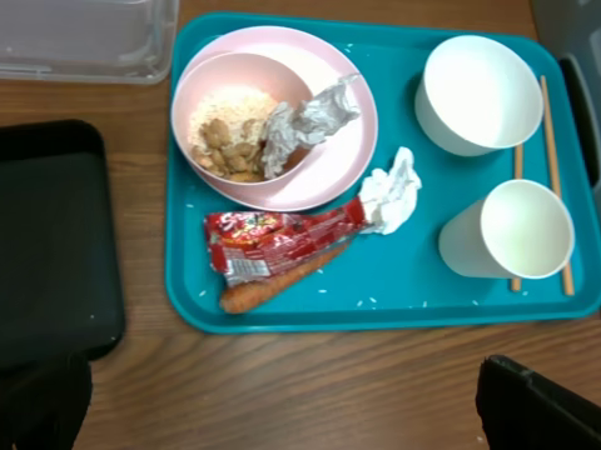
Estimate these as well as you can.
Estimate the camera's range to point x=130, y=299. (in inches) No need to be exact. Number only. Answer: 13
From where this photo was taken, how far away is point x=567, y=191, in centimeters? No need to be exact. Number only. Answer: 43
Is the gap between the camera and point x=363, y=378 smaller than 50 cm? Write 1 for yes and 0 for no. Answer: 1
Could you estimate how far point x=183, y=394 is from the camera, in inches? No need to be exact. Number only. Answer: 12
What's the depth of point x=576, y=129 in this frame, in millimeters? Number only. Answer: 437
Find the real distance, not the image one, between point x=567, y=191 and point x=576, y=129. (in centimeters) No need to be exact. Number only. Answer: 7
